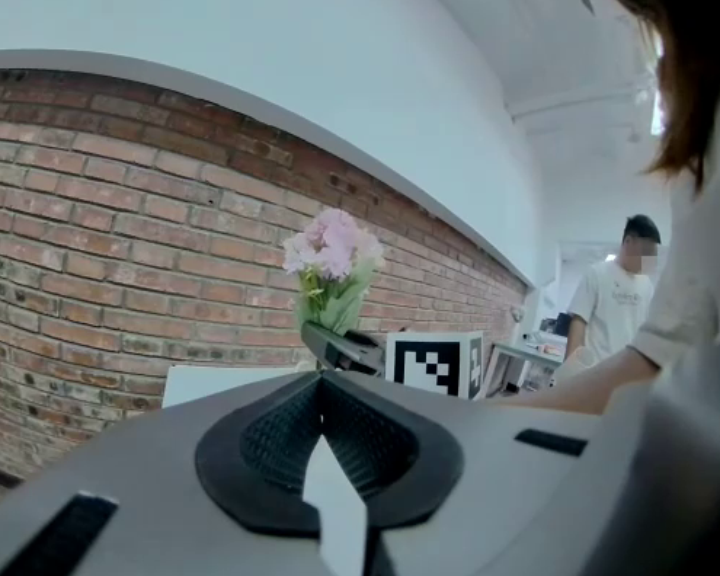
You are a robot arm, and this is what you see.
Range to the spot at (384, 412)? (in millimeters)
Estimated at 76mm.
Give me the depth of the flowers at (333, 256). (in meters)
I'd say 0.236m.
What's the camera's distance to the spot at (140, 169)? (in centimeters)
31.1cm, roughly.
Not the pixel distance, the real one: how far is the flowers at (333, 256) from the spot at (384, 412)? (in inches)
About 7.2in.
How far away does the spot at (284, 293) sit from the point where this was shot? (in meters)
0.610m or so.
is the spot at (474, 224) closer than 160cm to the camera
Yes.
